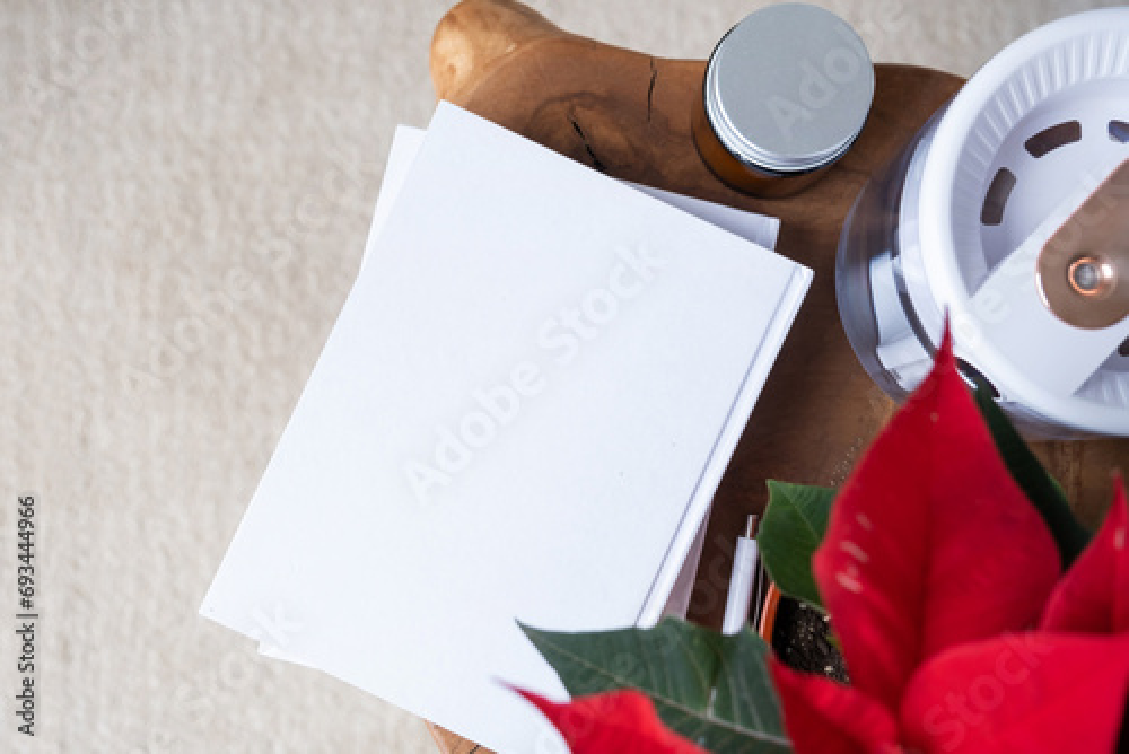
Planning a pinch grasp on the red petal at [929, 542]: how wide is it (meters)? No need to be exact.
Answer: ~0.06 m.
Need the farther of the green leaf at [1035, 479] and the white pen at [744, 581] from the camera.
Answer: The white pen.
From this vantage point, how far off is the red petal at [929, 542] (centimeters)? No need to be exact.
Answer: ~41 cm.
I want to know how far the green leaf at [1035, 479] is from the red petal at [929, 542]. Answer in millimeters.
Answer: ~78 mm.
